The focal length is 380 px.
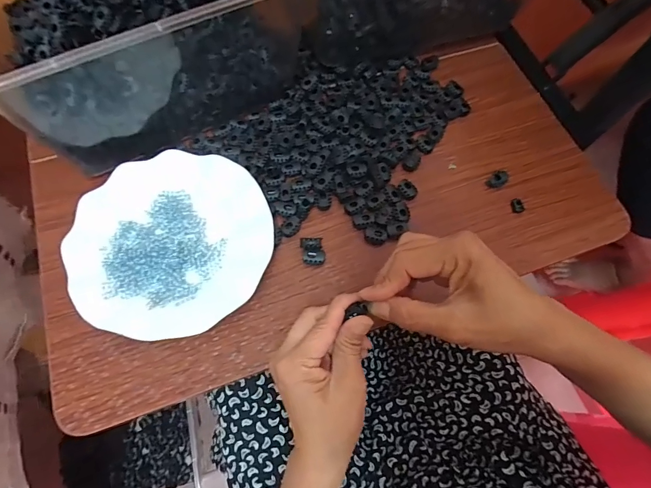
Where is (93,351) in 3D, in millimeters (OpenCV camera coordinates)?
(-205, 95, 324)

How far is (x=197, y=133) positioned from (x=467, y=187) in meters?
0.299

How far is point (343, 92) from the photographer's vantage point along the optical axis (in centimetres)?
44.1

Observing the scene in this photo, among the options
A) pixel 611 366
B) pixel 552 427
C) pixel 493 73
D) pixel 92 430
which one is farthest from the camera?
pixel 493 73

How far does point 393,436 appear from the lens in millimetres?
451

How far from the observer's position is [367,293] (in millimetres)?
282

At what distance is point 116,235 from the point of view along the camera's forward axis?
354 mm

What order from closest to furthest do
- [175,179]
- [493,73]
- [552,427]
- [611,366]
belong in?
[611,366] → [175,179] → [552,427] → [493,73]

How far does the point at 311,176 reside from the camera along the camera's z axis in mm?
395

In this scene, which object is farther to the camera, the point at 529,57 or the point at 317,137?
the point at 529,57

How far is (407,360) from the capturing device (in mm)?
518

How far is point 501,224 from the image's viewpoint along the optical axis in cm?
39.5

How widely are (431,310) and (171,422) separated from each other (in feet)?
2.285

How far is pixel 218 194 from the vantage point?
378 millimetres

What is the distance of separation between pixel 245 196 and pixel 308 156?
8.4cm

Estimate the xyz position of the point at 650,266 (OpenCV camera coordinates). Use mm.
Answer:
(562, 39, 673)

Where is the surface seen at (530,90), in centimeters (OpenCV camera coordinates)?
(24.8, -18.6, 47.0)

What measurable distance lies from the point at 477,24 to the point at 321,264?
35.9 centimetres

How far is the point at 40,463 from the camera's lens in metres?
0.663

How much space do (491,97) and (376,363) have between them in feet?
1.255

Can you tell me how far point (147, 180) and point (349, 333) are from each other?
256mm

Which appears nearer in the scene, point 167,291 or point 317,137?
point 167,291

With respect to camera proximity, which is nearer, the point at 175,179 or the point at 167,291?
the point at 167,291
